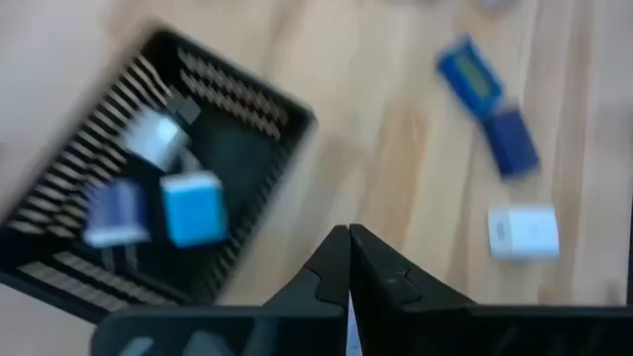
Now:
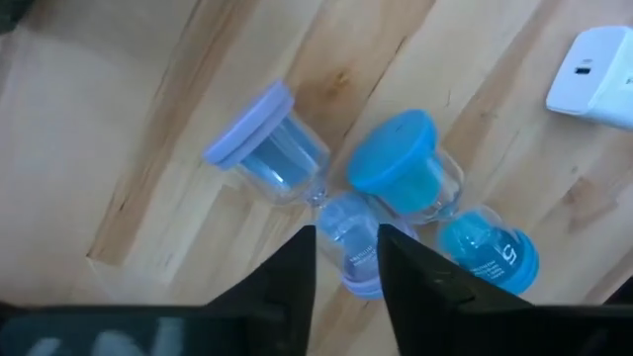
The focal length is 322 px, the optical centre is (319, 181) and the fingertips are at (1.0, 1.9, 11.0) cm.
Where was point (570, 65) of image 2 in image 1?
[492, 226]
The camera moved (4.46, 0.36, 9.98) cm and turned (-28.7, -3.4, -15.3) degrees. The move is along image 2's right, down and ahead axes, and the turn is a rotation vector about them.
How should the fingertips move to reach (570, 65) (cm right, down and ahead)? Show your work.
Same point in image 1: (492, 226)
Lens distortion: too large to triangulate
Depth ≈ 15.3 cm
Right of the camera ≈ 12.1 cm
Down from the camera ≈ -5.6 cm
Offset = (right, down, depth) - fingertips = (12.1, -5.6, 15.3) - (1.0, 1.9, 11.0) = (11.1, -7.5, 4.3) cm
Would closing now pinch that exact spot? no
